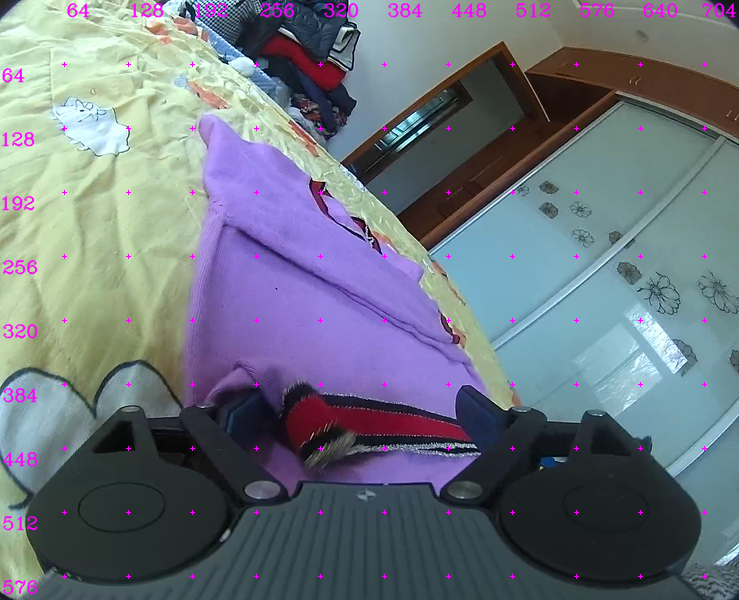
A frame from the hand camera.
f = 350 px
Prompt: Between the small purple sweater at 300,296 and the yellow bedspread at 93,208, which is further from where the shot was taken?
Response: The small purple sweater.

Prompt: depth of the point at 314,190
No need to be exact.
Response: ~44 cm.

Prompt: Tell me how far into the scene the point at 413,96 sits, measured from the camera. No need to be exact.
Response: ~225 cm.

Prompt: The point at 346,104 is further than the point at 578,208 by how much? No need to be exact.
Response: ~76 cm.

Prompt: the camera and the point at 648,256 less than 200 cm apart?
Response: Yes.

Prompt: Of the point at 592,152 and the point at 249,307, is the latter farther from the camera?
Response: No.

